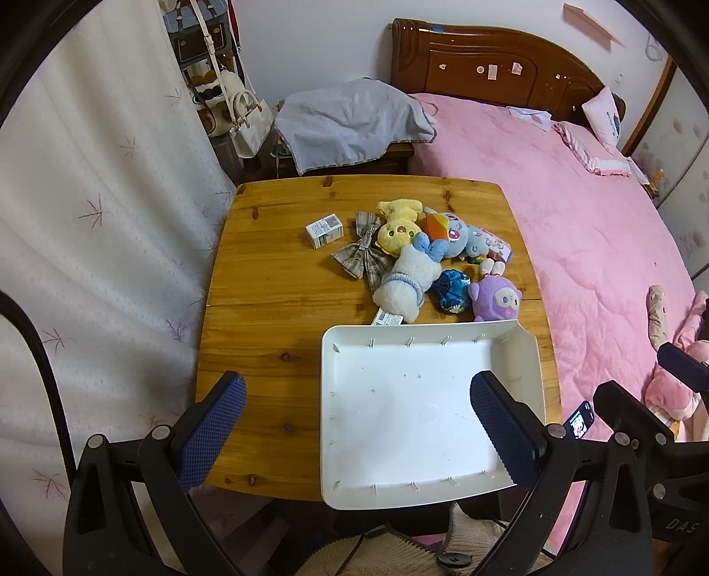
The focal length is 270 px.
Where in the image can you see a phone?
(579, 419)

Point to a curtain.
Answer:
[89, 221]

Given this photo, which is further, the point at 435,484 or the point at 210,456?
the point at 435,484

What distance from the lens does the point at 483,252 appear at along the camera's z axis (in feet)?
1.28

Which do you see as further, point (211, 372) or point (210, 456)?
point (211, 372)

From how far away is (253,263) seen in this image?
43.4cm

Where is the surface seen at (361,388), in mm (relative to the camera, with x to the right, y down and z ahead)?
(10, 125, 355)

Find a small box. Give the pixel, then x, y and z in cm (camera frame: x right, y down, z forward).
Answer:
(324, 231), at (-4.7, -10.4, 42.5)

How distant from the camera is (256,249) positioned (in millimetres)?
444

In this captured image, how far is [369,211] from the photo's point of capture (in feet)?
1.58

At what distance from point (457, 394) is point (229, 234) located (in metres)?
0.47

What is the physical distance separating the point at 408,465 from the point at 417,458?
1.5 centimetres

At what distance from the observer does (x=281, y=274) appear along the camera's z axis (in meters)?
0.43

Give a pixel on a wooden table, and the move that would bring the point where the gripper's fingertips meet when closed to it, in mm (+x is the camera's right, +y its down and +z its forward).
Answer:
(265, 310), offset (-135, -13, 270)

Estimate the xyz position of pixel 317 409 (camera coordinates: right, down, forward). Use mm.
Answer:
(-50, 155, 349)

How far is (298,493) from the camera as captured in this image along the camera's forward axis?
0.979ft

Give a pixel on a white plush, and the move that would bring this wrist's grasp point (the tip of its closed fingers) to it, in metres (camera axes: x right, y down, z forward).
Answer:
(405, 288), offset (0.069, -0.046, 0.230)

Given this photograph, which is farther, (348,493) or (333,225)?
(333,225)

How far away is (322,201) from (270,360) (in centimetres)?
30.3

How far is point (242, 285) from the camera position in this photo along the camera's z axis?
0.42 meters

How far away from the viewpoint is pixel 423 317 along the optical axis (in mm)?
390

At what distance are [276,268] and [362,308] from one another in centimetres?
15.6

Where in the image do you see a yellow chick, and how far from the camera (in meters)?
(399, 228), 0.408 meters
